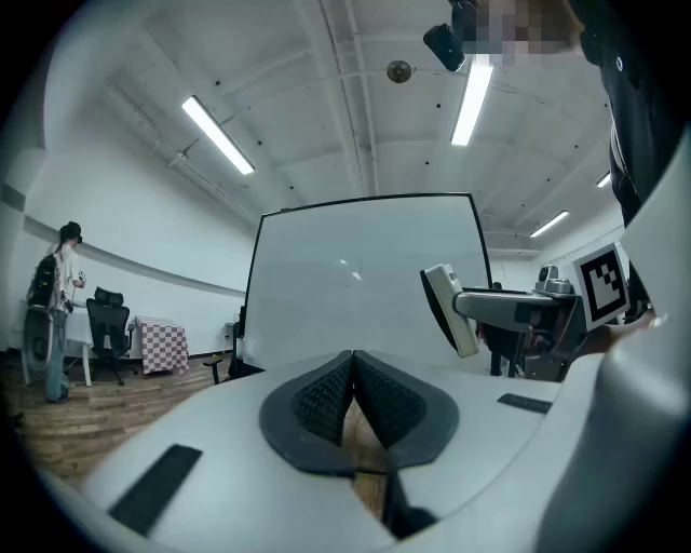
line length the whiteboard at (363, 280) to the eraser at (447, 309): 0.55m
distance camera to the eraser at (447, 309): 0.16m
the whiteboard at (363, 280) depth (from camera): 0.71m
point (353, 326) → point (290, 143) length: 2.80m
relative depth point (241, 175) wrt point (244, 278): -1.13m
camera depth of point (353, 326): 0.67m
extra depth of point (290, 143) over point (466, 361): 1.54m
